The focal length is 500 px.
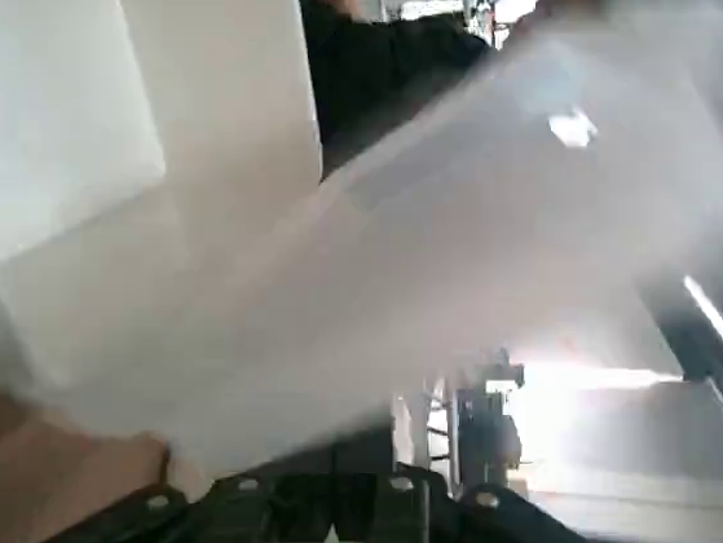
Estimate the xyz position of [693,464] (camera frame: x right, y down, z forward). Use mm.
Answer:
(2614, 1523, 3836)

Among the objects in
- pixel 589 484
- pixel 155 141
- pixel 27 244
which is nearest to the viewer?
pixel 27 244

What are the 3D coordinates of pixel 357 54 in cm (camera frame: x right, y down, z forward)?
(-0.7, -38.9, 89.5)

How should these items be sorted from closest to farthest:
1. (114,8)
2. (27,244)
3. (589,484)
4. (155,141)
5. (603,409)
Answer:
(27,244) < (114,8) < (155,141) < (589,484) < (603,409)

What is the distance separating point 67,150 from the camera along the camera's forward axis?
0.243 metres

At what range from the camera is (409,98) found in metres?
0.887

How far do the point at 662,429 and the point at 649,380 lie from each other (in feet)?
1.428

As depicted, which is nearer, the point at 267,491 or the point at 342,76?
the point at 267,491

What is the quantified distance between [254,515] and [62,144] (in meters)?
0.220

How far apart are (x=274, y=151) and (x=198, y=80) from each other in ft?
0.198

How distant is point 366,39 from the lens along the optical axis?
2.961 feet

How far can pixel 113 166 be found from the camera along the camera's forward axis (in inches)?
10.68

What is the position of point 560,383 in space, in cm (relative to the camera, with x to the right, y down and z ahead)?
(173.3, 97.5, 429.7)

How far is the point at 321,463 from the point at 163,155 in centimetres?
25.5

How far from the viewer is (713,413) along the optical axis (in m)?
4.045

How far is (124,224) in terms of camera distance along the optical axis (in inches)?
10.14

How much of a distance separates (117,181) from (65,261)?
74 mm

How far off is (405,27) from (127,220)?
0.815m

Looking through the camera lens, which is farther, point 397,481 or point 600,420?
point 600,420

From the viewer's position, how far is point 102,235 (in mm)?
243

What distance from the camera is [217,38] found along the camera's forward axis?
278mm

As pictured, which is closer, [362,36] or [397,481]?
[397,481]

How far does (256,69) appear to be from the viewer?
281 mm
